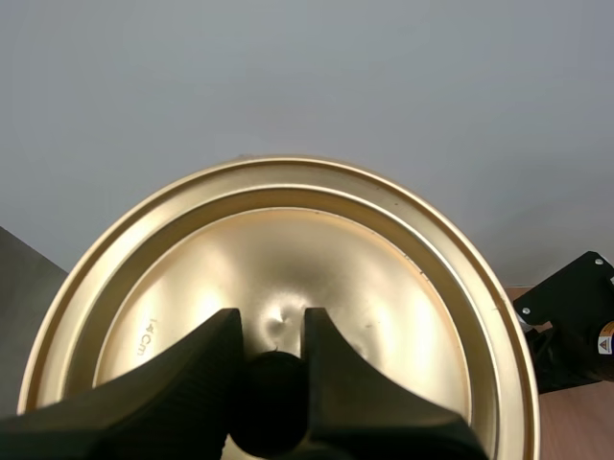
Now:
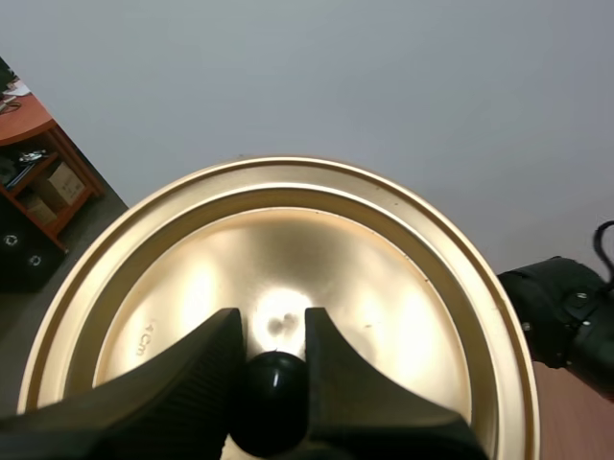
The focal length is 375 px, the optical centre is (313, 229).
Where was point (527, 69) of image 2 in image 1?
[495, 61]
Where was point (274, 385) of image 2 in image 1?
moved
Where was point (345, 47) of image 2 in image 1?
[269, 29]
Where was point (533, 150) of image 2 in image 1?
[495, 153]
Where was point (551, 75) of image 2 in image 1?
[521, 68]
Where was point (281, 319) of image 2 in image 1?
moved
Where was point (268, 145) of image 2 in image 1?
[178, 152]
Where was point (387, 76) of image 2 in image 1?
[325, 67]
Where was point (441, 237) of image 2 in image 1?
moved
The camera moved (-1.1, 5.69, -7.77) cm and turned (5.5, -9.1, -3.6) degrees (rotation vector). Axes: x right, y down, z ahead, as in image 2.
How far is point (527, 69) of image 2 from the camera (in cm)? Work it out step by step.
Same point in image 1: (495, 61)
Lens distortion: small
With the camera's turn undone = (495, 61) rotated by (-5.5, 9.1, 3.6) degrees = (577, 103)
Disparity in x = 577 - 527 = 50 px
Pixels from centre = 577 - 313 = 264 px
Depth = (focal length * move right - pixels from centre * move ahead) / disparity = (375 * (-1.1) - 264 * (-7.77)) / 50 = (-412.5 - (-2051.28)) / 50 = 1638.78 / 50 = 32.8 cm
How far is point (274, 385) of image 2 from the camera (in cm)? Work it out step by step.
Same point in image 1: it moved, so can't triangulate
Estimated depth ~ 11.1 cm
